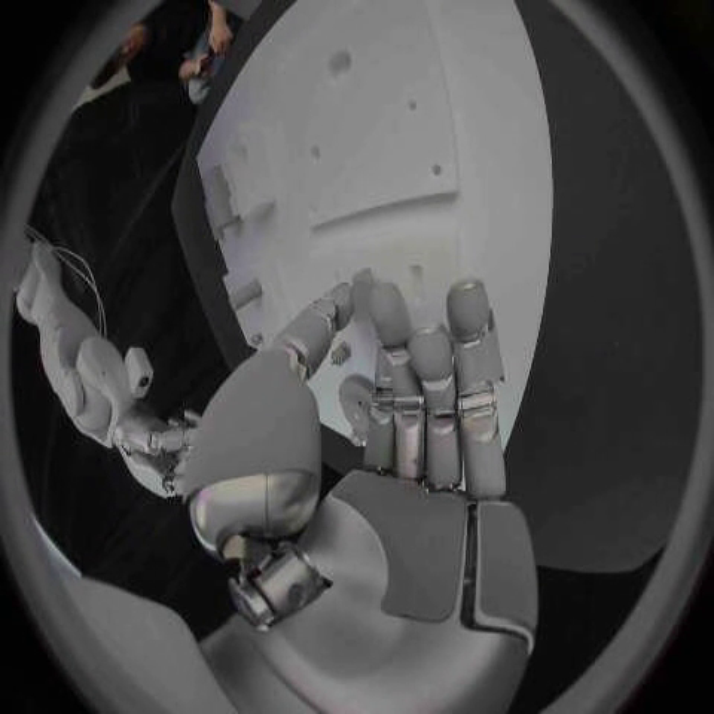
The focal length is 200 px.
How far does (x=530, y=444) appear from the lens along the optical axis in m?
0.132

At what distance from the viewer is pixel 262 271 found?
196mm

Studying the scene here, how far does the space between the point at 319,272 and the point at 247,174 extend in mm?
111

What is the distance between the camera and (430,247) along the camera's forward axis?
0.107 meters

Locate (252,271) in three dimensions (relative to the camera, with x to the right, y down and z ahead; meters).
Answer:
(-0.126, -0.079, 0.206)

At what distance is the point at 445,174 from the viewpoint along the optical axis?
8.3 centimetres

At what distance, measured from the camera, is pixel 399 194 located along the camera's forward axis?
0.329ft

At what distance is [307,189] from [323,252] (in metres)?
0.042

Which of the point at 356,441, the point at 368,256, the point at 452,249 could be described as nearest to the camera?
the point at 452,249

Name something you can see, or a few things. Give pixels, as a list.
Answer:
- board (446,89)

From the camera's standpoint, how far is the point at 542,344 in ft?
0.323

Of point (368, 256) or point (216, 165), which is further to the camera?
point (216, 165)

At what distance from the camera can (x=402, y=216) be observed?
0.113 meters

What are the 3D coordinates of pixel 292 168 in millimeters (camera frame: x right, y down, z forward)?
(-56, -122, 131)

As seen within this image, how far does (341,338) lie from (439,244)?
0.117 metres

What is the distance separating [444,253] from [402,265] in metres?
0.027

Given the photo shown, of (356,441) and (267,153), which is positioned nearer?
(267,153)

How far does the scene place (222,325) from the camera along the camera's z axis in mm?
440
